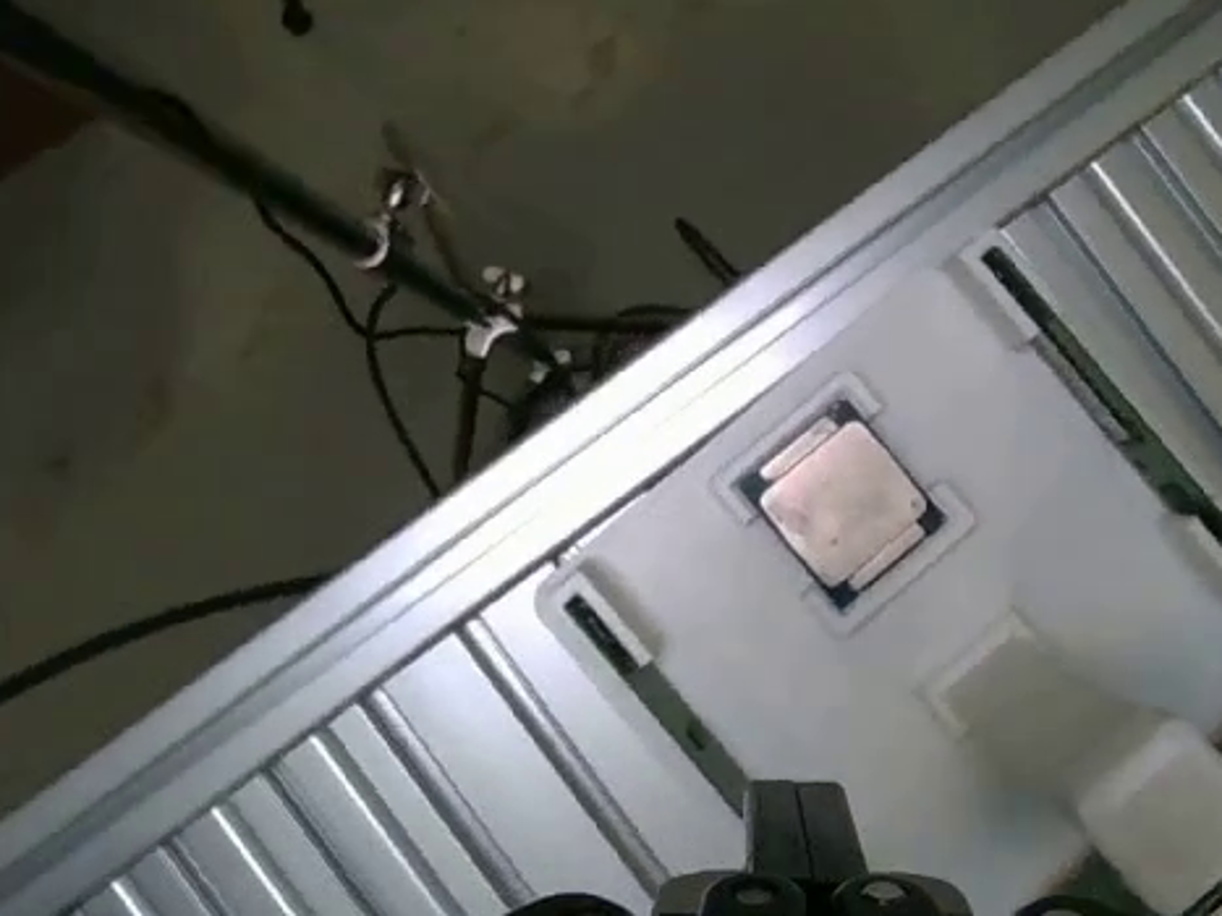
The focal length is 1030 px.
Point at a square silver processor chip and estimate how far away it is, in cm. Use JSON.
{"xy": [841, 503], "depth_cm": 32.4}
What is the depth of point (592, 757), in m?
0.34
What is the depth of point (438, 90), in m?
1.24
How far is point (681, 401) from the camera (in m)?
0.35
